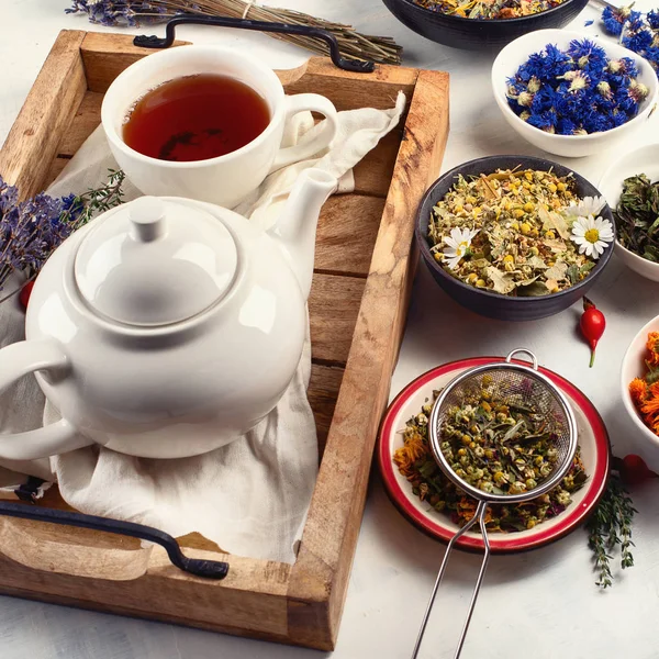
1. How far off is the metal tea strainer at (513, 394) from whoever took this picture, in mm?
Roughly 751 mm from the viewpoint.
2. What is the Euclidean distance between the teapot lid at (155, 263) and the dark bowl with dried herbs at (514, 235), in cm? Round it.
My estimate is 24 cm.
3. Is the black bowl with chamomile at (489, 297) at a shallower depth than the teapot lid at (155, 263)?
no
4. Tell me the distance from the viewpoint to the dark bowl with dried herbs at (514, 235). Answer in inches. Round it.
It's 31 in away.
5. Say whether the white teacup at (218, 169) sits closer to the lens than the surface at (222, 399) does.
no
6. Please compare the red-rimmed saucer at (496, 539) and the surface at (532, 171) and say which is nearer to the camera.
The red-rimmed saucer at (496, 539), I think.
